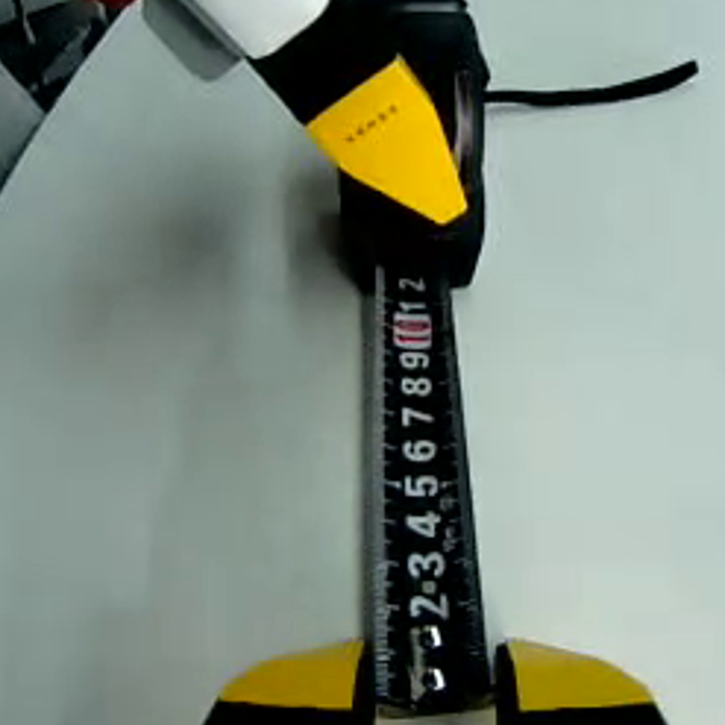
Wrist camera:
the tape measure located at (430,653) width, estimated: 2 centimetres.
